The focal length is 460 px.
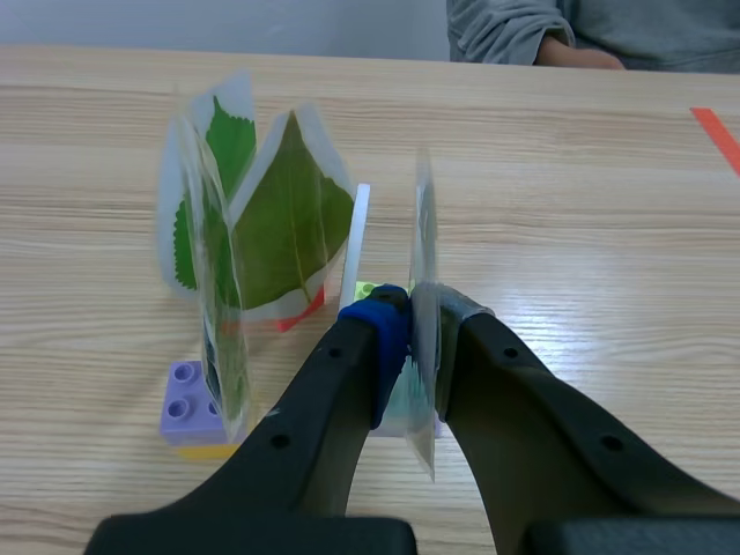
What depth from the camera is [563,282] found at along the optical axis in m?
0.286

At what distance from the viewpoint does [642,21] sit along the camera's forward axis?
22.51 inches

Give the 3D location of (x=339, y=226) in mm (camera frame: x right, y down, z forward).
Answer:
(-18, -31, 231)

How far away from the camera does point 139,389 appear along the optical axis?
9.23 inches

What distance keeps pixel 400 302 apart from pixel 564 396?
55mm

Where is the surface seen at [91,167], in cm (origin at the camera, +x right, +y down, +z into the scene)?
(-21.1, -9.0, 33.5)

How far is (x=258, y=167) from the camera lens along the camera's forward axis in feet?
0.584

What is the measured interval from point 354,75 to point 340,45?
0.437 metres

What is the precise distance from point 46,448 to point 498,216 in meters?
0.294

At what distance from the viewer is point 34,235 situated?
0.966 ft

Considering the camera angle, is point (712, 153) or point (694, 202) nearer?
point (694, 202)

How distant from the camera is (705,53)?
58.2 centimetres

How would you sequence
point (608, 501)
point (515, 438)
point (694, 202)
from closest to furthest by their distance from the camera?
1. point (608, 501)
2. point (515, 438)
3. point (694, 202)

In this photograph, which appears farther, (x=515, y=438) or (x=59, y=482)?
(x=59, y=482)

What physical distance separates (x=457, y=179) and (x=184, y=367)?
0.764 ft

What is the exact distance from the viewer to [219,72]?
0.418 m

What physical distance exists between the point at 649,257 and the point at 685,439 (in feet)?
0.410

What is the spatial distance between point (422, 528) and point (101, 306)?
215 millimetres

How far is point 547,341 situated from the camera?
10.24 inches

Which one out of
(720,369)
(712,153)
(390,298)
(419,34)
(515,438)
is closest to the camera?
(515,438)

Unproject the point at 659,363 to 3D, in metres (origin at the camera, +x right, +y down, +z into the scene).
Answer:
(0.161, 0.043, 0.254)

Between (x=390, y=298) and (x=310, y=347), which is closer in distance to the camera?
(x=390, y=298)

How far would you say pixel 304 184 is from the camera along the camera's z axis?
0.643 feet
